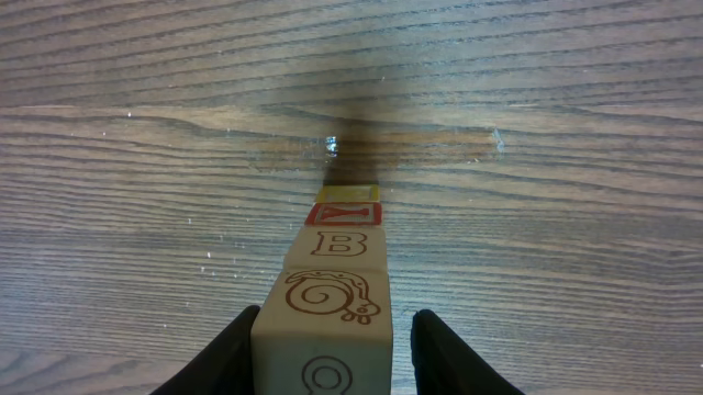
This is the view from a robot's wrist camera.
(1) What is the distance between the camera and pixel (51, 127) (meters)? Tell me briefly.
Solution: Seen from the camera, pixel (51, 127) lies at a depth of 0.196 m.
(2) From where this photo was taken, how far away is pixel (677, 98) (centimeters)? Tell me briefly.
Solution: From where the picture was taken, pixel (677, 98) is about 16.4 cm away.
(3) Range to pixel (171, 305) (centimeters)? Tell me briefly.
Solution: The estimated depth of pixel (171, 305) from the camera is 22.2 cm.
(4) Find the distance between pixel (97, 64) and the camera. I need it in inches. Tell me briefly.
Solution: From the lens, pixel (97, 64) is about 7.3 in away.
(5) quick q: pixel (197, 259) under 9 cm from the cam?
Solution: no
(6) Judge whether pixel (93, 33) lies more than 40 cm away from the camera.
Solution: no
